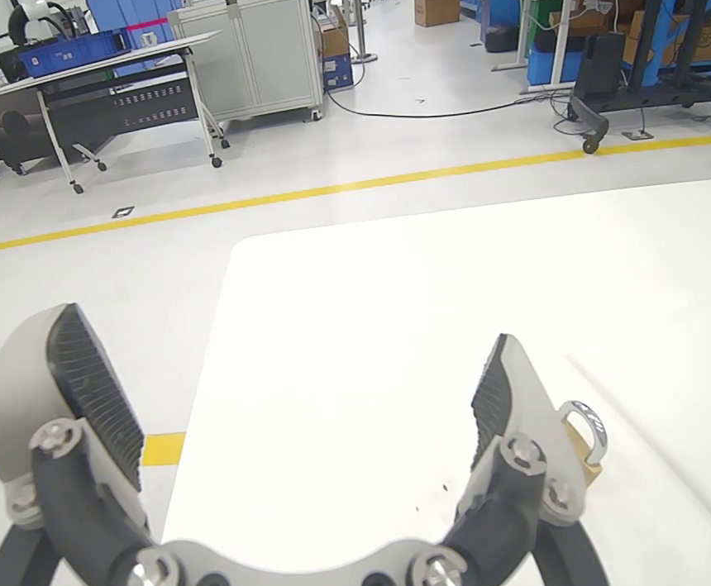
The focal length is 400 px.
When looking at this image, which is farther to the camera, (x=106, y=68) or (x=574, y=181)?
(x=106, y=68)

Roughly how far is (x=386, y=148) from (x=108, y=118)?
185.3 cm

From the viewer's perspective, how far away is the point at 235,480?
0.940ft

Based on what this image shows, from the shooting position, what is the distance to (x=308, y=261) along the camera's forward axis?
477 mm

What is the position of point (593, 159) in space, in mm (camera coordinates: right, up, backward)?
(1161, 650, -2079)

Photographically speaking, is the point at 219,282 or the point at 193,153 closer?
the point at 219,282

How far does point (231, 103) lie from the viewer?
290.4 centimetres

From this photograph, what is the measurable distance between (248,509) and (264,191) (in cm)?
211.2

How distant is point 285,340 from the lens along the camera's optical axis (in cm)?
38.7

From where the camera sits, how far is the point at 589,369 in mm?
338

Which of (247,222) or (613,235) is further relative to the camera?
(247,222)

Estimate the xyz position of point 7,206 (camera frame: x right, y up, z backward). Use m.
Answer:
(-2.490, 0.639, -2.537)

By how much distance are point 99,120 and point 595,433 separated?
318.7 cm

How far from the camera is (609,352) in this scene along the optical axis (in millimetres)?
348

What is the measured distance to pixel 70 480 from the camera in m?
0.07

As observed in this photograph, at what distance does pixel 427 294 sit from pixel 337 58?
357.2 cm

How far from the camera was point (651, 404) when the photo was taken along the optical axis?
309 mm

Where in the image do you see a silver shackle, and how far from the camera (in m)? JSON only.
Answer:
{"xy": [592, 425], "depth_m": 0.239}

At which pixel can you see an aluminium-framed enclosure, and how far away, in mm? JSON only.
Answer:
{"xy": [255, 50], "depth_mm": 2724}
